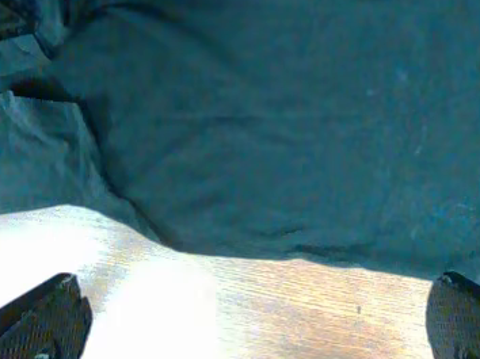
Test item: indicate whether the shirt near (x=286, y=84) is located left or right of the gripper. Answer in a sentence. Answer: With respect to the fingers, the shirt is located on the right.
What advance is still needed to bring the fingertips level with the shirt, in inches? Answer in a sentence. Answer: To be level with the shirt, the gripper must still advance 10.0 inches.
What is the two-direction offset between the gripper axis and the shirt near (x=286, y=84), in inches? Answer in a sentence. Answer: The in-plane displacement from the gripper axis to the shirt near (x=286, y=84) amounts to 0.9 inches to the right and 1.3 inches down.
